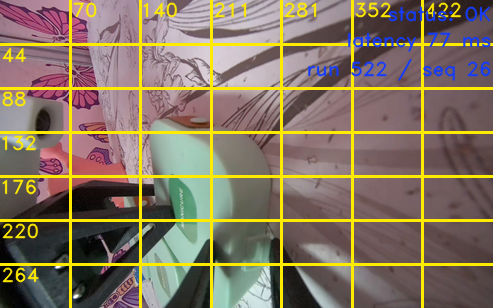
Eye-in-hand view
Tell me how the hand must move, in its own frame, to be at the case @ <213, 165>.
1.5 centimetres to the left, 4.5 centimetres up and 0.9 centimetres forward
